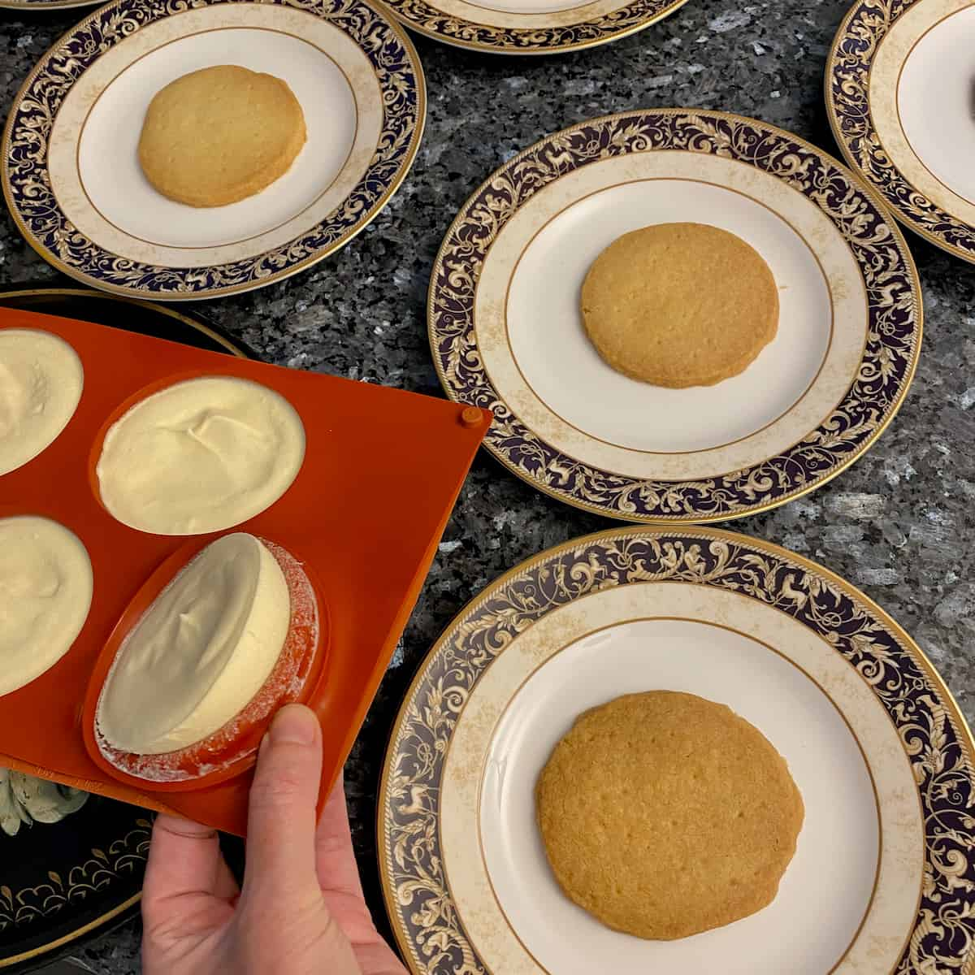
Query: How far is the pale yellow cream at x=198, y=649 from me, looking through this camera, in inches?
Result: 14.4
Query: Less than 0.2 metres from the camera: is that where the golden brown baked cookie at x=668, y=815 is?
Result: no
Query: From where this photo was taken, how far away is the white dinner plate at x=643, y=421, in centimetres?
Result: 46.3
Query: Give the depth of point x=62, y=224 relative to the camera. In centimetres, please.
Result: 51.1
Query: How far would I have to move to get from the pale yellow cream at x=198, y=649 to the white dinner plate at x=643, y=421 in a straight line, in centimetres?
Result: 19.0
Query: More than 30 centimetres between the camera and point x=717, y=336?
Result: yes
